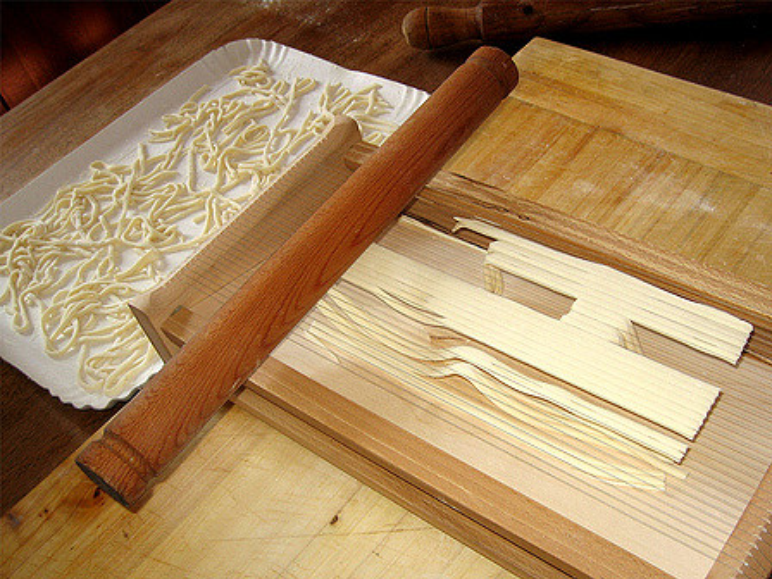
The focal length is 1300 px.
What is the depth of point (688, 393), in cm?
68.9
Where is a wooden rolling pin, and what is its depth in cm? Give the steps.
Position in the image: (290, 285)
Edges: (100, 485), (507, 57)
Apparent size = √((507 - 100)² + (485 - 57)²) = 591 px
Actual size ≈ 33.0 cm
Distance = focal length · actual size / apparent size = 1300 · 33.0 / 591 = 72.6 cm
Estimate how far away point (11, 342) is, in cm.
90.8
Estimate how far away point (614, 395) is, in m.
0.690
